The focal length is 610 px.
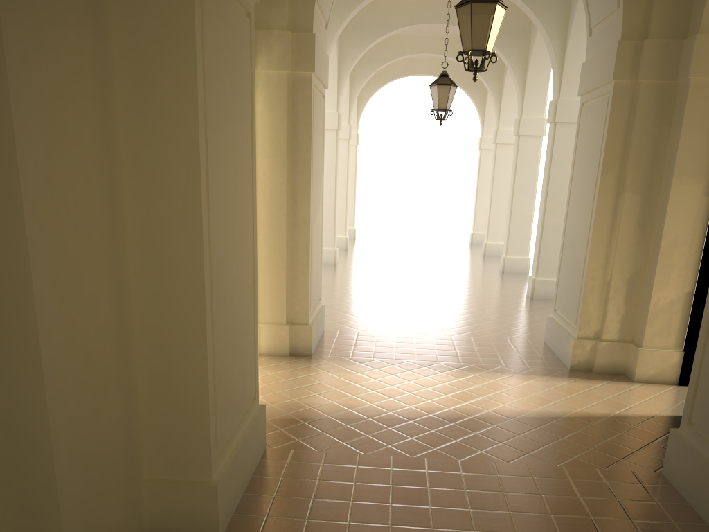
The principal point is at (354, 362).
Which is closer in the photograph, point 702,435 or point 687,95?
point 702,435

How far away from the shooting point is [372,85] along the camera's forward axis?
2274 centimetres

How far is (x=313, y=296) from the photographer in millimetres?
8585

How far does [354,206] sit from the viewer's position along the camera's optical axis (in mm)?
24061

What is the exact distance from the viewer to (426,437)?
585 cm

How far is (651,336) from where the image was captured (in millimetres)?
7611

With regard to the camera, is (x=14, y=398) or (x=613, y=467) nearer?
(x=14, y=398)

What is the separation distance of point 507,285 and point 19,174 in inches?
524

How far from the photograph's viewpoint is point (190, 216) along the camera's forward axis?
11.5ft

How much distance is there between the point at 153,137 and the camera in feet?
11.1

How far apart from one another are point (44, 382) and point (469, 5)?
4982mm

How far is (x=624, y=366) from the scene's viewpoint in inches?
316

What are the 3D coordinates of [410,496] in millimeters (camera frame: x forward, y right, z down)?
(4754, 437, 1046)

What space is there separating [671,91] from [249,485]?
21.5ft

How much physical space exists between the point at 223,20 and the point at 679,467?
4.74 m

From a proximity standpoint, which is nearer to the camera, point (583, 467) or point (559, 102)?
point (583, 467)

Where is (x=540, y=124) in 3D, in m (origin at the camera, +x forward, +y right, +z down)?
(15.62, 4.79, -6.14)

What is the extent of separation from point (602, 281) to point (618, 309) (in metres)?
0.42

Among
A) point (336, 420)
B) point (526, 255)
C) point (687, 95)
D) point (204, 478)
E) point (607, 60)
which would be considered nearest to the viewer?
point (204, 478)

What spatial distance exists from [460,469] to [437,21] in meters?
13.8

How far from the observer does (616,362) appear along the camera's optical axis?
801 cm

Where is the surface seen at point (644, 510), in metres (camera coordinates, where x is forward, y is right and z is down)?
(4.67, 2.23, 1.14)

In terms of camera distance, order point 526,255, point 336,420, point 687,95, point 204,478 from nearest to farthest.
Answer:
point 204,478
point 336,420
point 687,95
point 526,255
